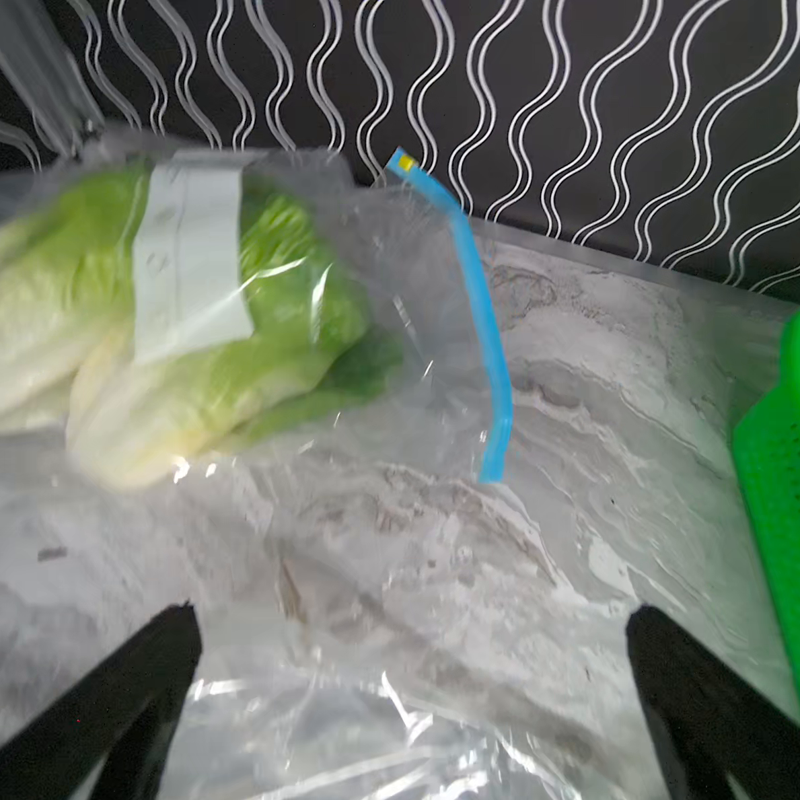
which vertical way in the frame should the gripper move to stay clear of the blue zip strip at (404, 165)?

down

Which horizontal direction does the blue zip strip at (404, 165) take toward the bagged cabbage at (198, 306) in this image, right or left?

left

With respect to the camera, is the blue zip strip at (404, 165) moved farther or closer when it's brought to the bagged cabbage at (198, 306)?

closer

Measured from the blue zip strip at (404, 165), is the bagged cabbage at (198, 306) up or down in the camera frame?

down

